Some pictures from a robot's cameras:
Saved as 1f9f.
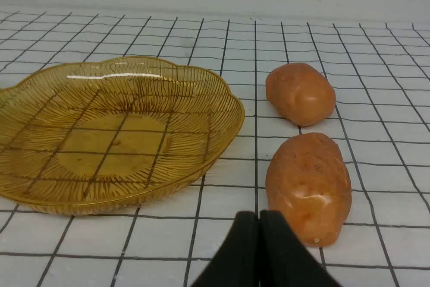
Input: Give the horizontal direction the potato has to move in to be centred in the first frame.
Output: Left.
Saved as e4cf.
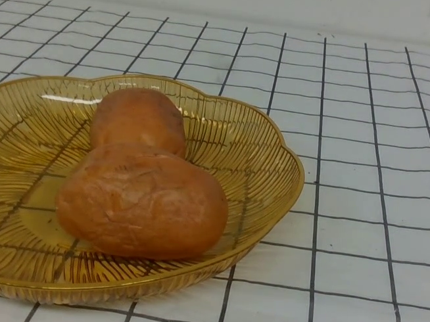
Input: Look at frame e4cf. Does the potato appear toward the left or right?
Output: Left.
